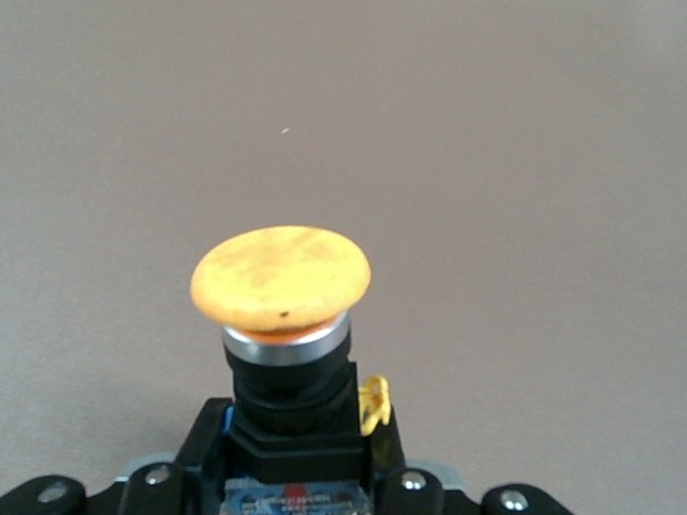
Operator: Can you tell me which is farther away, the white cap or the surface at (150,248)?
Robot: I can't tell, because I don't see any white cap.
Operator: Tell me whether the surface at (377,85) is closer to the camera than the round orange cap. True or false?
Robot: False
